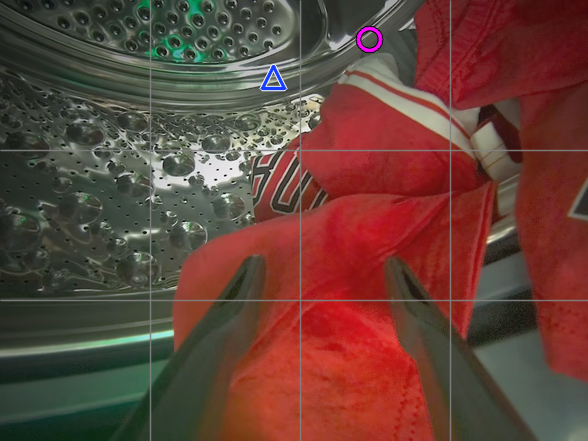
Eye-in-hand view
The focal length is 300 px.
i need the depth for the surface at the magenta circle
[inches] 11.2
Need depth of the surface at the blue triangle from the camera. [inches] 12.4
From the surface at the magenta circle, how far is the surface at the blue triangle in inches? 4.0
